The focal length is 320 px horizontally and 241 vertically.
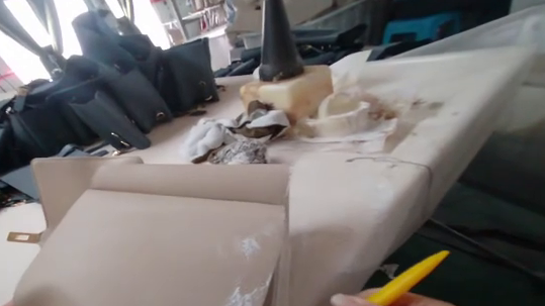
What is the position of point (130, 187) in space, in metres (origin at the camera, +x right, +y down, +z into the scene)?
(-0.132, 0.040, 0.286)

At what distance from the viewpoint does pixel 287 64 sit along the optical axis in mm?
581

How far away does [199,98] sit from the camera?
94.1 cm

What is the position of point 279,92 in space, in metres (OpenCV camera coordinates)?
(0.004, -0.117, 0.581)

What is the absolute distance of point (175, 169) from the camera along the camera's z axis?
314 millimetres

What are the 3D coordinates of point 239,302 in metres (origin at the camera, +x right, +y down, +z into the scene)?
(-0.017, 0.122, 0.178)

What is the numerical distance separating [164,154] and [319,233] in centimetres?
45.1

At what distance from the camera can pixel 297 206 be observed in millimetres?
414

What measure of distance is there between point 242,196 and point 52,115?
77.1cm

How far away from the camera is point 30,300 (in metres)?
0.19

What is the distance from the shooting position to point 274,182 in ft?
0.98

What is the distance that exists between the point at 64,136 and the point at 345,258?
88.5cm

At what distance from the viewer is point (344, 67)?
0.76 m

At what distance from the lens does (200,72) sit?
926 millimetres

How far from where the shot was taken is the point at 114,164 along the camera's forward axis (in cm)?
33.2
